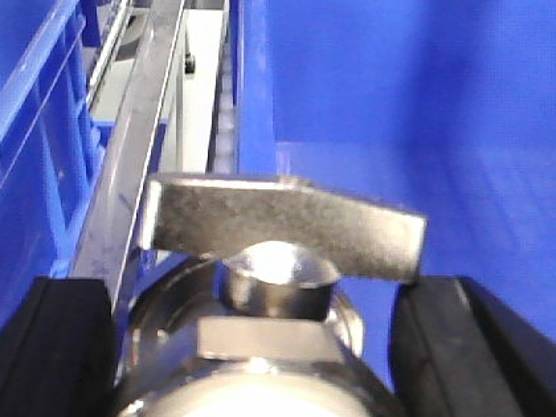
The blue box at 463,114 is how far from the metal rail at 152,88?
A: 19.0 centimeters B: 28.9 centimeters C: 66.8 centimeters D: 43.9 centimeters
Answer: B
Which sits closer to the camera, the blue box at 463,114 or the metal rail at 152,88, in this frame?
A: the metal rail B: the blue box
Answer: B
How far is the point at 224,223 from where the picture was taken?
A: 11.4 centimeters B: 7.2 centimeters C: 18.0 centimeters D: 28.4 centimeters
Answer: A
Has the point at 516,377 got more than 6 centimeters of space between it and the camera?
A: Yes B: No
Answer: A
Which sits closer to the camera, the point at 46,404 or the point at 298,154, in this frame?
A: the point at 46,404 B: the point at 298,154
Answer: A
